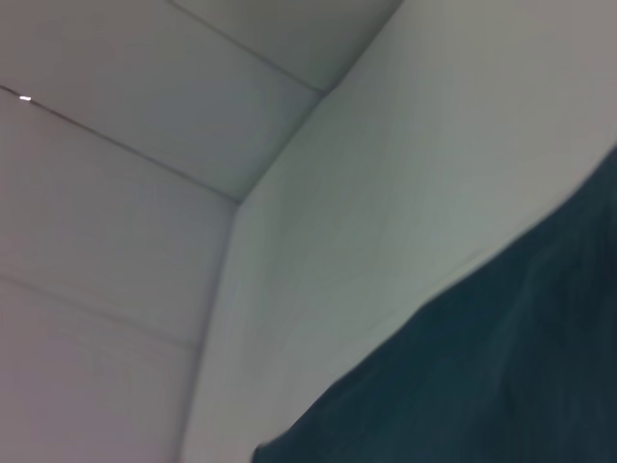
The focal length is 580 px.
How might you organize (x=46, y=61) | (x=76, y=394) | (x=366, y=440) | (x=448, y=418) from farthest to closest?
(x=46, y=61) > (x=76, y=394) > (x=366, y=440) > (x=448, y=418)

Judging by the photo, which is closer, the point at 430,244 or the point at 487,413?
the point at 487,413

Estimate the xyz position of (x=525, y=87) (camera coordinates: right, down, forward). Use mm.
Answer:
(190, -131, 528)

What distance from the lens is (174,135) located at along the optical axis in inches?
48.11

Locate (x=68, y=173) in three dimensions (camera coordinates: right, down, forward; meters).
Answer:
(-0.483, -0.119, 1.159)

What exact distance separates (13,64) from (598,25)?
1.027 metres

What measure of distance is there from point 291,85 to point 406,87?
0.370 metres

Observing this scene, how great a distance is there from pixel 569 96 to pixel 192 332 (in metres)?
0.851

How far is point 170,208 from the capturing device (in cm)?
124.9

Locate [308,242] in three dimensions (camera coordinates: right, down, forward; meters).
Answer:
(-0.008, 0.013, 0.854)

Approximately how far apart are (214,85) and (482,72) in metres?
0.632

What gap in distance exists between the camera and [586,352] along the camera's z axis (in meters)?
0.345

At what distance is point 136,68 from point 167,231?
12.87 inches

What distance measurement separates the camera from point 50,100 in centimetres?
117.0

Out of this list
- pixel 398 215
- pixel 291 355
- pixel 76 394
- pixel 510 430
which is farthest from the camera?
pixel 76 394

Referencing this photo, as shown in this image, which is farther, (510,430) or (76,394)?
(76,394)

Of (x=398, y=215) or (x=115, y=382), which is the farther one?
(x=115, y=382)

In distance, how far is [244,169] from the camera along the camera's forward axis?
128.0 cm

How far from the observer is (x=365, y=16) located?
981mm

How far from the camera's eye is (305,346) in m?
0.716

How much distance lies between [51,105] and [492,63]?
91.8 cm

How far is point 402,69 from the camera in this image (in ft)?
2.680

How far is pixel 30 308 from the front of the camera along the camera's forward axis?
994 mm
